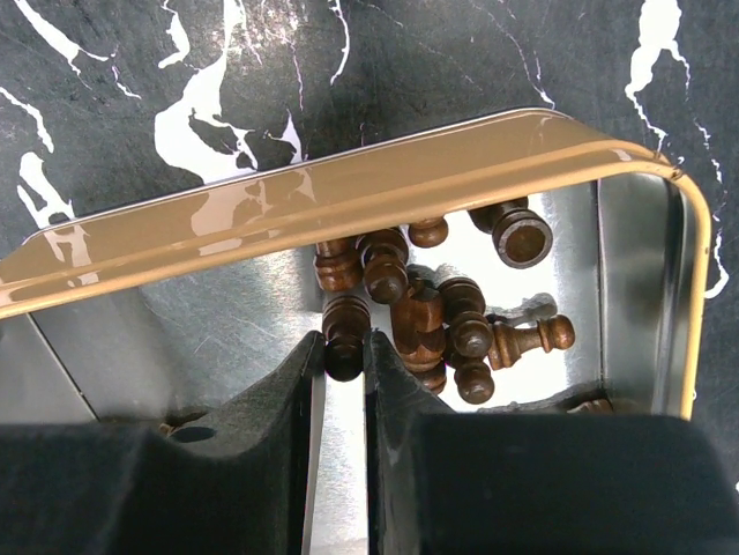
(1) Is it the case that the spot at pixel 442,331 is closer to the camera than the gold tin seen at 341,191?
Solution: No.
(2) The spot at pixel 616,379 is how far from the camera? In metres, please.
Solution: 0.173 metres.
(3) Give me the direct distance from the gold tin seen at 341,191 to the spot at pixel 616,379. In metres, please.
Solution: 0.123 metres.
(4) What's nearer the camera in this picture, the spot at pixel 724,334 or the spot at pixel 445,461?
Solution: The spot at pixel 445,461.
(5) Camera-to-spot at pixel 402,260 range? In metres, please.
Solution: 0.144 metres.
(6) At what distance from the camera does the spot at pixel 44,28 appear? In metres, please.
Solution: 0.127 metres.
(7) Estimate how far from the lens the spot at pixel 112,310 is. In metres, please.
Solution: 0.161 metres.
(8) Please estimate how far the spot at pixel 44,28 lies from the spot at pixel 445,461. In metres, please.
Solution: 0.150 metres.
